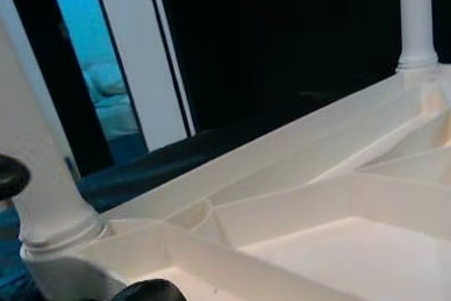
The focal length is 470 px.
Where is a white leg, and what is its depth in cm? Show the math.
Pixel: (419, 52)
Edges: (401, 6), (431, 6)
Size in pixels = 431 - 401 = 30 px
Physical size ~ 3.4 cm
Distance = focal length * physical size / size in pixels = 470 * 3.4 / 30 = 53.3 cm
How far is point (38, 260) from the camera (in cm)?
27.2
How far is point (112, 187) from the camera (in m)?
0.477
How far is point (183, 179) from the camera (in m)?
0.320
